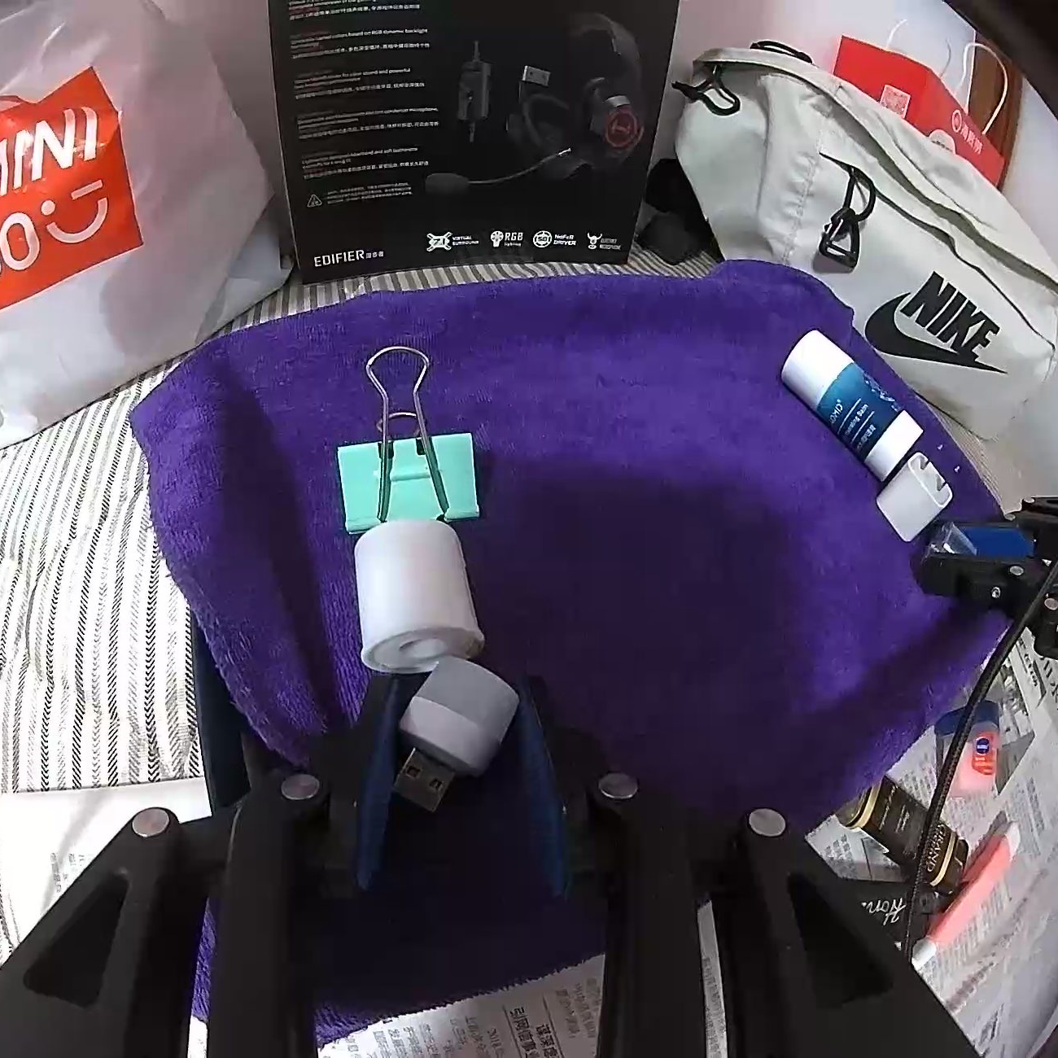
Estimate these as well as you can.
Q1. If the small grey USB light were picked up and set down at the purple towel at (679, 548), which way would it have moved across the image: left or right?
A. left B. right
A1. B

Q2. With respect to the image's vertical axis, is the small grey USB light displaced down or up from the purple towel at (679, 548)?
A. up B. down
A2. B

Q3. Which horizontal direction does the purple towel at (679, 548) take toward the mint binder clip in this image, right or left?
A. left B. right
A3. A

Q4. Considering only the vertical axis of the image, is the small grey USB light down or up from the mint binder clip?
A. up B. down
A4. B

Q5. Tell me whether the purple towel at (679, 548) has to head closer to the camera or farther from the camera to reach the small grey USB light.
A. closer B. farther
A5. A

